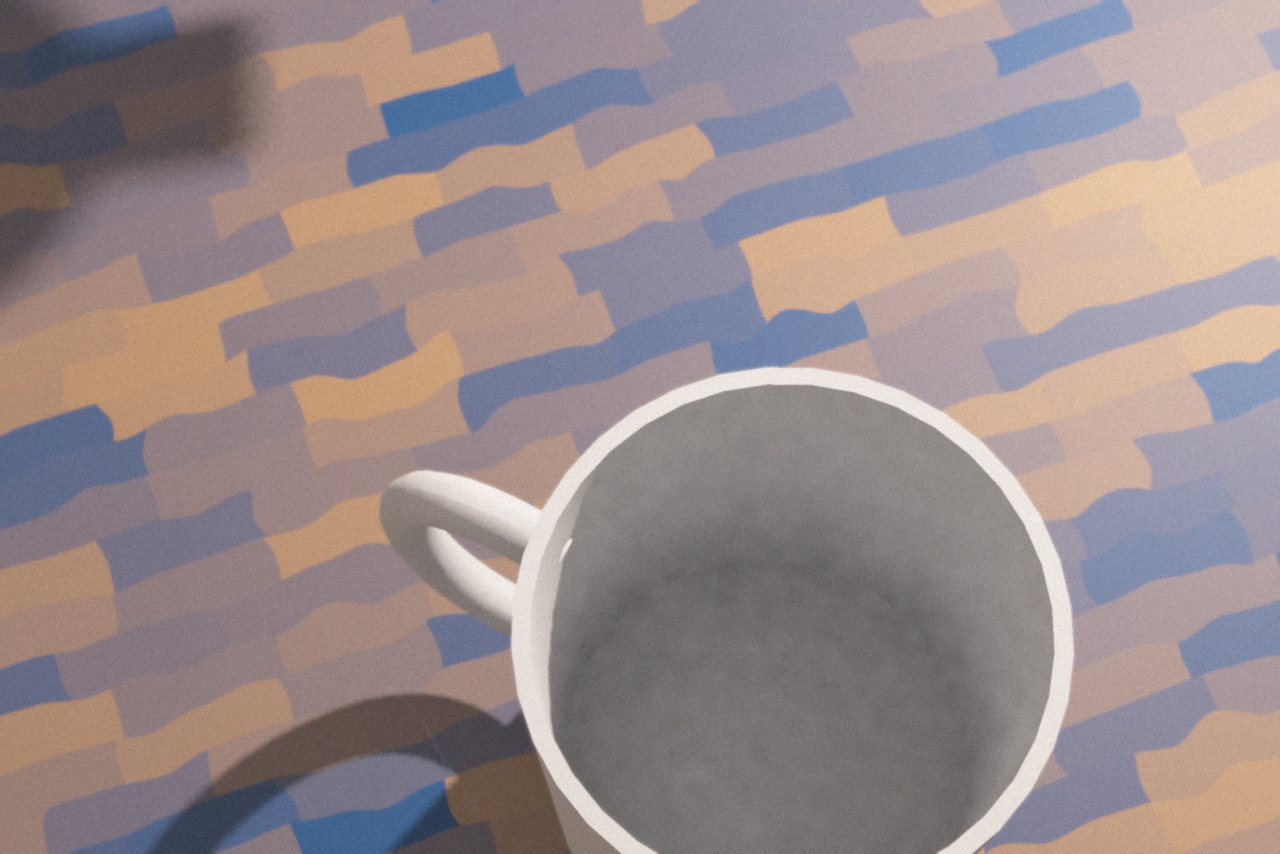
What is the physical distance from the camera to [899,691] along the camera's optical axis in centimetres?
42.2

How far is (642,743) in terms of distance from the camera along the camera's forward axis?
0.419 m

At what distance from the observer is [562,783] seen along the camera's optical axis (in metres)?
0.314

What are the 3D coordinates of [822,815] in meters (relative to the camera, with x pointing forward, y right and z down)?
(0.413, 0.037, 0.080)

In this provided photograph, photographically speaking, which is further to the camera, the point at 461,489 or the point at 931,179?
the point at 931,179

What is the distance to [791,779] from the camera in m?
0.416

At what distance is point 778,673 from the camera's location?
1.391ft

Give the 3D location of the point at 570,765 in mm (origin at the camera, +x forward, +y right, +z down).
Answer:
(418, -14, 70)

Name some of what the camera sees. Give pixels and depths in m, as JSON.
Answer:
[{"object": "mug", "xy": [769, 621], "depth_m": 0.428}]

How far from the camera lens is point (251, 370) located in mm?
455

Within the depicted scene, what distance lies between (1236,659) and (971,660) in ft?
0.224

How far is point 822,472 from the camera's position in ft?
1.234

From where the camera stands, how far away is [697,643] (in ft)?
1.399

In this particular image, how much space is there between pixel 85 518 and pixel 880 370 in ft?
0.587

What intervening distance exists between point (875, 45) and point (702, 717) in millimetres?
169

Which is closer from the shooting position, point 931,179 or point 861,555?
point 861,555

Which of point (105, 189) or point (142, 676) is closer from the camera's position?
point (142, 676)

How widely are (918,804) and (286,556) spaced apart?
145 millimetres
